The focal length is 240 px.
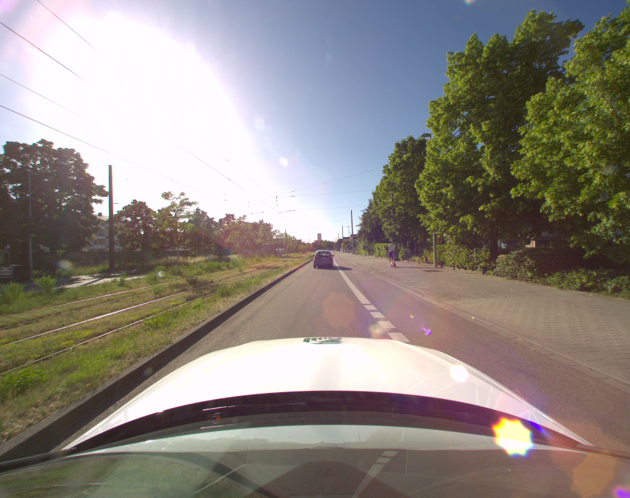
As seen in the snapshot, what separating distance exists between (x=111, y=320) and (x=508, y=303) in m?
9.77

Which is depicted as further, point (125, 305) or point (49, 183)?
point (49, 183)

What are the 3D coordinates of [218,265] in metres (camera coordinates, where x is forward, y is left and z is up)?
(21.66, 9.26, -1.65)

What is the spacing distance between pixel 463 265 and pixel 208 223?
4765 centimetres

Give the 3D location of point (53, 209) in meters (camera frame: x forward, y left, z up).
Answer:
(21.49, 24.23, 3.41)

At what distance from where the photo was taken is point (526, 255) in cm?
858

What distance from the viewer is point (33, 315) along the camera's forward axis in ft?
21.4

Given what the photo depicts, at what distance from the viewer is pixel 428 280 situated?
984 centimetres

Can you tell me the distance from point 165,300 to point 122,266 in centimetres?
2799

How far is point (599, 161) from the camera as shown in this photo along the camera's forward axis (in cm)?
464

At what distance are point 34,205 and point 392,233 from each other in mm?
30603

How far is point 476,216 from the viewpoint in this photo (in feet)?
30.2

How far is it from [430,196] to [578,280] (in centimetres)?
554

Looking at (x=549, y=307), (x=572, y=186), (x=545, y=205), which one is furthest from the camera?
(x=545, y=205)

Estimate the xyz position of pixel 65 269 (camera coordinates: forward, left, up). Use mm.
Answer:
(21648, 23308, -2008)

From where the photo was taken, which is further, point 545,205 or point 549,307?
point 545,205

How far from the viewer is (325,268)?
19292 millimetres

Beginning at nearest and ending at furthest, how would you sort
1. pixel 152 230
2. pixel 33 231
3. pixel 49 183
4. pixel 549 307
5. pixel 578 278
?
1. pixel 549 307
2. pixel 578 278
3. pixel 33 231
4. pixel 49 183
5. pixel 152 230

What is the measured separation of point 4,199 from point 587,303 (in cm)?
3498

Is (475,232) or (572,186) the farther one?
(475,232)

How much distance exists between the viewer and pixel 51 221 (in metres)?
20.2

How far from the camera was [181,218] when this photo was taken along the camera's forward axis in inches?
692

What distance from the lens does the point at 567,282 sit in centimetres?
725
